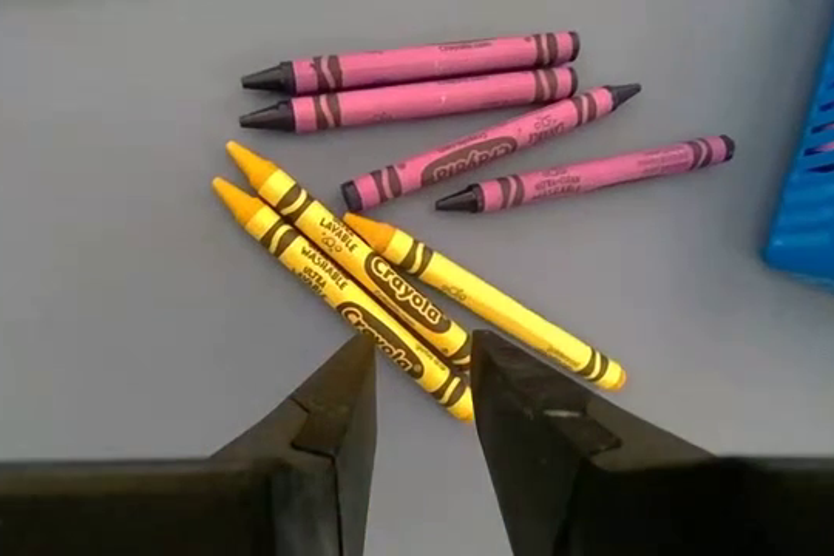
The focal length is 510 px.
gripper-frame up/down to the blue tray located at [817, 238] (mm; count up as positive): 17
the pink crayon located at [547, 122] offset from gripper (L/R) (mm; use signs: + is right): 38
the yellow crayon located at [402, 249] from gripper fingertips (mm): 35
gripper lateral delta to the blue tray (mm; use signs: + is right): 113
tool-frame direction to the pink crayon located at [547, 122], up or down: up
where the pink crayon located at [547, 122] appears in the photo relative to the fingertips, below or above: above
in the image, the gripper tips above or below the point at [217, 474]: above
